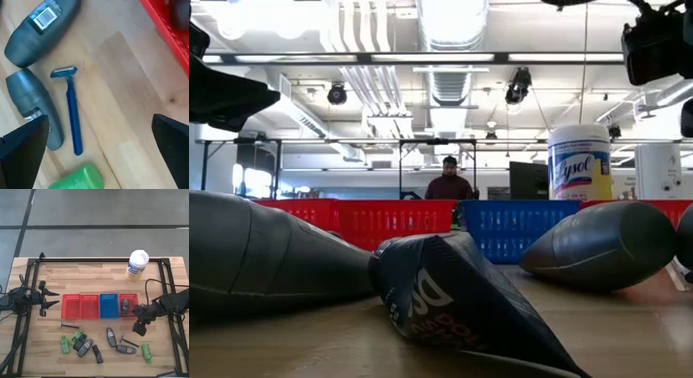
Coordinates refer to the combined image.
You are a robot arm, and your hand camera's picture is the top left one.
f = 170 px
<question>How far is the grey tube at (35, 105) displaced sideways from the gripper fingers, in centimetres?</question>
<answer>7.6 cm left.</answer>
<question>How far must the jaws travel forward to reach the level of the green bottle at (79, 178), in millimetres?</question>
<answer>73 mm.</answer>
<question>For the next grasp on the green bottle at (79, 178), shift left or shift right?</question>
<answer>Left.</answer>
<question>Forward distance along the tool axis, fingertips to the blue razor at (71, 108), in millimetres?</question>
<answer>107 mm.</answer>
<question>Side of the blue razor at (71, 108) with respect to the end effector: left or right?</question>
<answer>Left.</answer>
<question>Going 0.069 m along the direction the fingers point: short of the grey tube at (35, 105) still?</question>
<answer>Yes.</answer>
